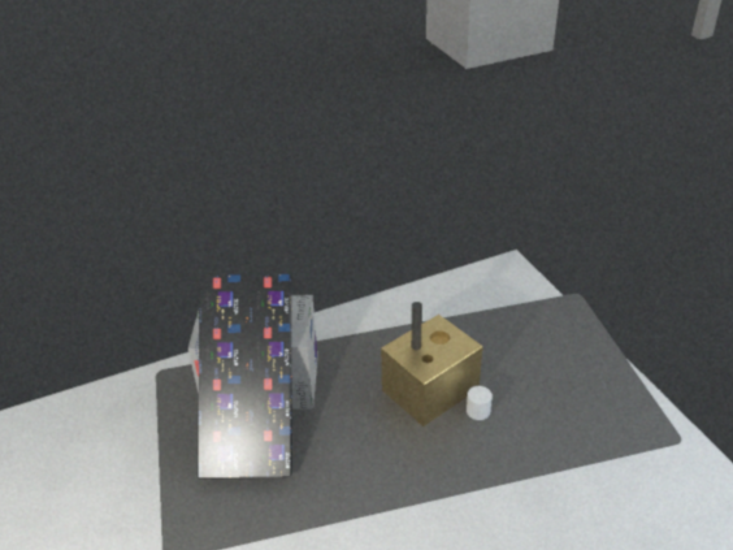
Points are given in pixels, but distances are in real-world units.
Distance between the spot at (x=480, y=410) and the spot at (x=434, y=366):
0.074 m
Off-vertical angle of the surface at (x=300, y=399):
0 deg
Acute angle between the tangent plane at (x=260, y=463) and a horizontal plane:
47 deg
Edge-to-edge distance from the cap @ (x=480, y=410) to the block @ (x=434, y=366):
0.010 m
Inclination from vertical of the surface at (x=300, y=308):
90 deg
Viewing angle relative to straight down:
51 deg
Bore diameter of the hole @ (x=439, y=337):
0.023 m
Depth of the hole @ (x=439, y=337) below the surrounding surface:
0.008 m
